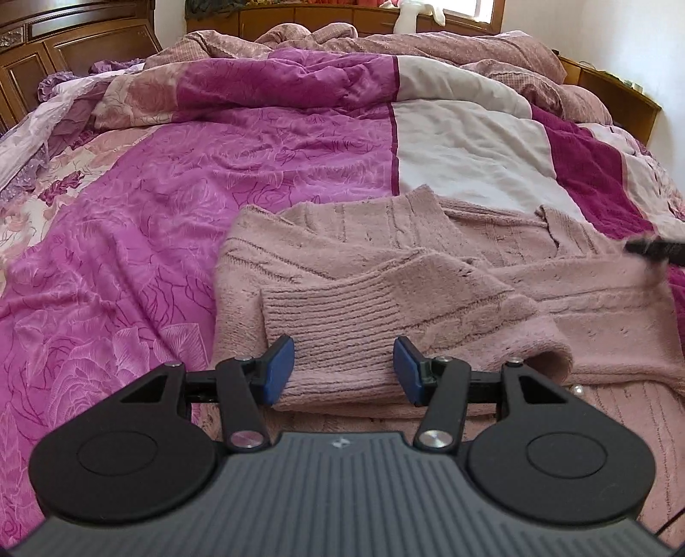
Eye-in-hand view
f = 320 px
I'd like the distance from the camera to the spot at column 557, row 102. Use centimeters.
55.0 cm.
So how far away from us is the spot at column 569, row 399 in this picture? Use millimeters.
The spot at column 569, row 399 sits about 64 mm away.
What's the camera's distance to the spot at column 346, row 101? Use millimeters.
504 mm.
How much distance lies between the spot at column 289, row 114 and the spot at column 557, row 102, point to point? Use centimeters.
Looks like 61.4 cm.
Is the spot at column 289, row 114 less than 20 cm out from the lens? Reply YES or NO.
NO.
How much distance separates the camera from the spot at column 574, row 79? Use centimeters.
That's 142.8 cm.
